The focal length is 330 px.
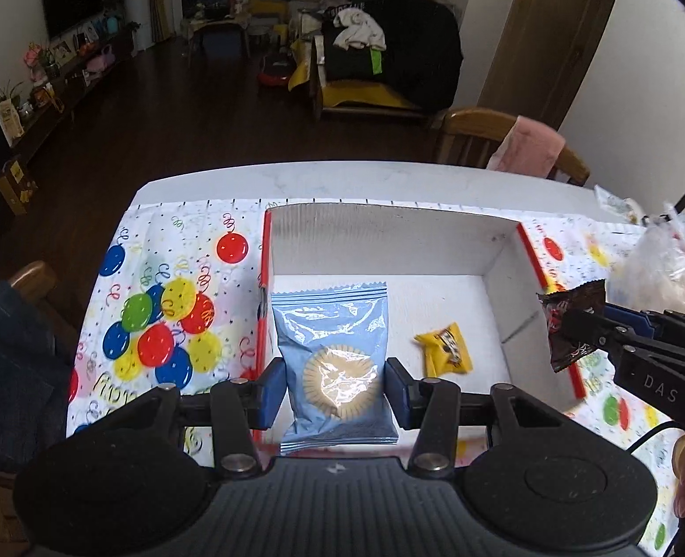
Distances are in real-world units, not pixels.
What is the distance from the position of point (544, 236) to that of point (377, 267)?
1.076 feet

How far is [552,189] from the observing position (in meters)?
0.58

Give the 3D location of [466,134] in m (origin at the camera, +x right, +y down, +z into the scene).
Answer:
(0.309, -0.358, 0.724)

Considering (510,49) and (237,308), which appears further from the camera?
(510,49)

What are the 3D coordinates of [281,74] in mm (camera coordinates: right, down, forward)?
(-449, -1530, 2105)

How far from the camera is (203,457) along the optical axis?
26.0 cm

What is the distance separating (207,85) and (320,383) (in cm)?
279.0

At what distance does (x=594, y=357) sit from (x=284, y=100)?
2.28 meters

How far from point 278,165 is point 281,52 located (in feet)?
8.76

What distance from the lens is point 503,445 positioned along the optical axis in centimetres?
6.1

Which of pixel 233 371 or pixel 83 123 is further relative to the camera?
pixel 83 123

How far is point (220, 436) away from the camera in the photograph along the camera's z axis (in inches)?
2.67

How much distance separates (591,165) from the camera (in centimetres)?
88.2

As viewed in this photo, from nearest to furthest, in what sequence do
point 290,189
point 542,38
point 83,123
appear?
point 290,189 → point 542,38 → point 83,123

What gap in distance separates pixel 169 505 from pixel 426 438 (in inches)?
2.24

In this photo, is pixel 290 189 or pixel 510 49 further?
pixel 510 49

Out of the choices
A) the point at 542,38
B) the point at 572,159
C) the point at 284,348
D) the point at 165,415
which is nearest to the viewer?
the point at 165,415

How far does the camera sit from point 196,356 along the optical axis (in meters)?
0.32

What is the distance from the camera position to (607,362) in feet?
1.19

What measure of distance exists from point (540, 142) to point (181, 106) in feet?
7.46

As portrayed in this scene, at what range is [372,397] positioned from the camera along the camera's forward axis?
14.2 cm

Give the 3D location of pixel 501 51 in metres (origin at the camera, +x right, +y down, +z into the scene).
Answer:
(1.044, -1.481, 1.592)

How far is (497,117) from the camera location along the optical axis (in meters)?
0.69
